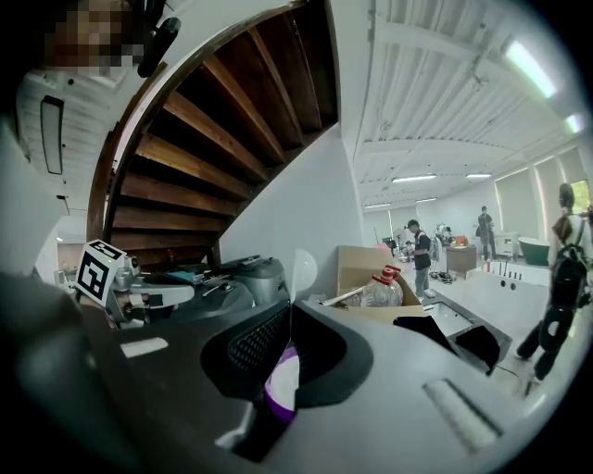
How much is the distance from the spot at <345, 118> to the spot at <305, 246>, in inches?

roughly 54.5in

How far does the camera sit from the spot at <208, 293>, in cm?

It's 44.4cm away.

